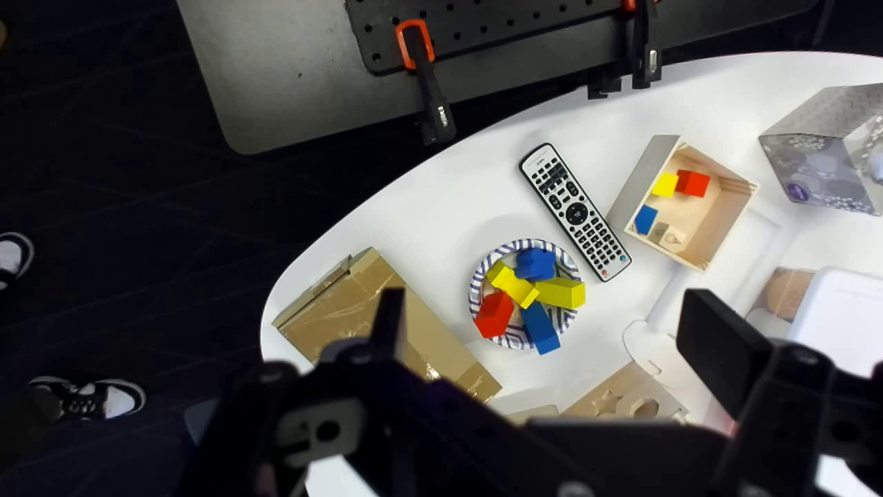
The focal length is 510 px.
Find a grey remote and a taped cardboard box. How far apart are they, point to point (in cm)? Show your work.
Grey remote: at (543, 168), depth ≈ 63.8 cm
Taped cardboard box: at (329, 315), depth ≈ 61.2 cm
Gap across the image ≈ 32.1 cm
Depth gap = 63.8 - 61.2 = 2.6 cm
Straight-line distance = sqrt(gap across the image^2 + depth gap^2) = sqrt(32.1^2 + 2.6^2) = 32.2 cm
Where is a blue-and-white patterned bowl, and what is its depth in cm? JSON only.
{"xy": [513, 340], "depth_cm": 67.7}
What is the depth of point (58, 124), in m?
1.280
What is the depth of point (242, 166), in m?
1.362
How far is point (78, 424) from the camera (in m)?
1.470
